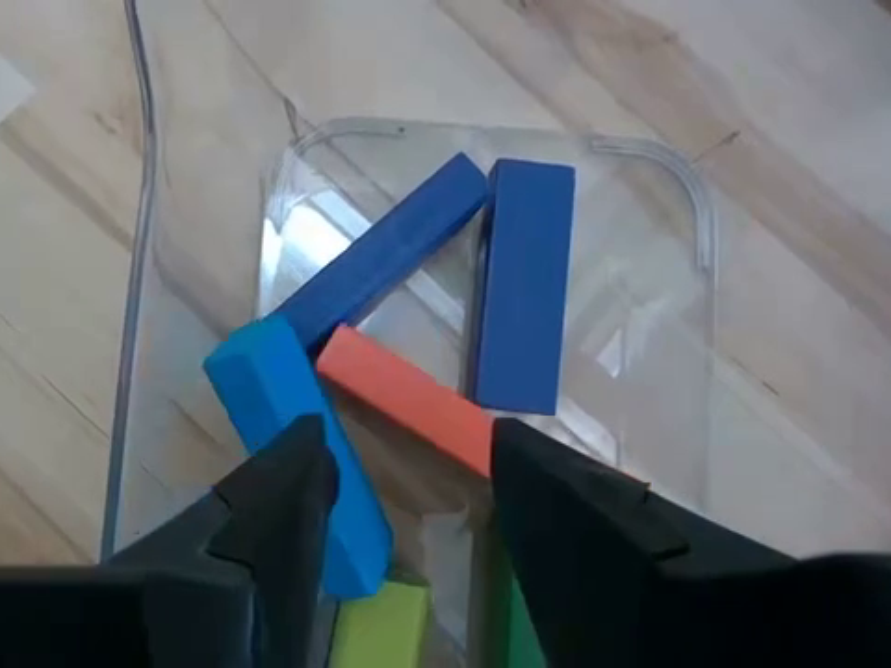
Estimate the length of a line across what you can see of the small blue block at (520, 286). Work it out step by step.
Actual span ≈ 2.5 cm
Endpoints: (480, 283), (565, 290)
Apparent span = √((565 − 480)² + (290 − 283)²) = 85 px
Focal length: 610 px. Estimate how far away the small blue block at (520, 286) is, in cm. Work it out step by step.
Distance = focal length × actual span ÷ apparent span = 610 × 2.5 ÷ 85 = 17.9 cm
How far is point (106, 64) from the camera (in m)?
0.201
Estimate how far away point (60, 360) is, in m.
0.192
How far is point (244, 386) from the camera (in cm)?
14.6
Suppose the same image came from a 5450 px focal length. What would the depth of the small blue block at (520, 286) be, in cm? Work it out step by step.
Distance = focal length × actual span ÷ apparent span = 5450 × 2.5 ÷ 85 = 160.3 cm
